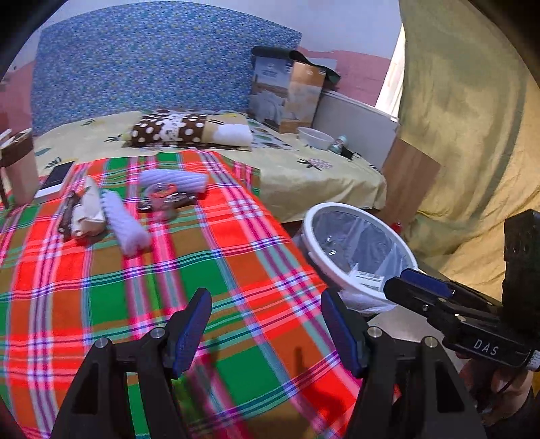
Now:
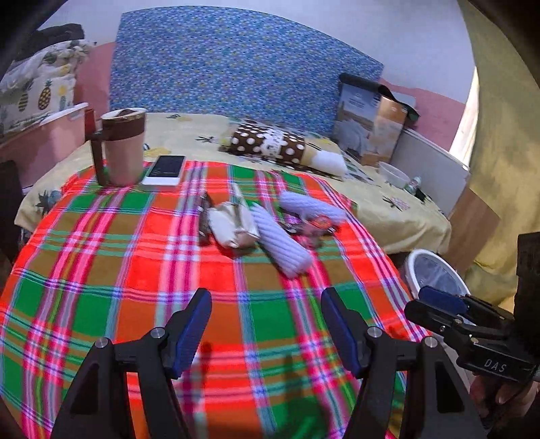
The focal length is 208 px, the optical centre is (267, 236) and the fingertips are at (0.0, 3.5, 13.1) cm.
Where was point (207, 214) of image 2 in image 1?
[71, 211]
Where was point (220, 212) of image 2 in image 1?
[81, 206]
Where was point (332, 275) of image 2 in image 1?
[179, 246]
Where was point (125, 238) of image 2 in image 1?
[17, 250]
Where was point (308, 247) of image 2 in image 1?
[161, 221]
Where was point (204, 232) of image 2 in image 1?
[65, 228]
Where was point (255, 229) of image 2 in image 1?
[100, 214]
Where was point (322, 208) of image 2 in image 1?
[178, 178]
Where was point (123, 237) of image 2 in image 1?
[17, 249]
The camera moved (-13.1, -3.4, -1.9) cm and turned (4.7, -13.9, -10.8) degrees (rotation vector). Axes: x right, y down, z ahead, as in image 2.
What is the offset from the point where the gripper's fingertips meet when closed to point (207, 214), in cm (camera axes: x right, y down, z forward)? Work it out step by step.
Match in image 1: (71, 211)
Lens distortion: too large to triangulate
Depth ≈ 27.0 cm
Right of the camera ≈ -8.1 cm
Down from the camera ≈ -3.0 cm
From the fingertips = (right, down, depth) - fingertips = (-8.1, -3.0, 27.0) - (0.0, 3.5, 13.1) = (-8.1, -6.5, 13.9) cm
If I closed now, would that point be between the fingertips? no
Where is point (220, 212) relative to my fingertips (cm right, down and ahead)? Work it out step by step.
Match in image 1: (81, 206)
Lens distortion: too large to triangulate
Depth ≈ 28.3 cm
Right of the camera ≈ -6.6 cm
Down from the camera ≈ -3.4 cm
From the fingertips = (right, down, depth) - fingertips = (-6.6, -3.4, 28.3) - (0.0, 3.5, 13.1) = (-6.6, -6.9, 15.2) cm
If I closed now, would that point be between the fingertips? no
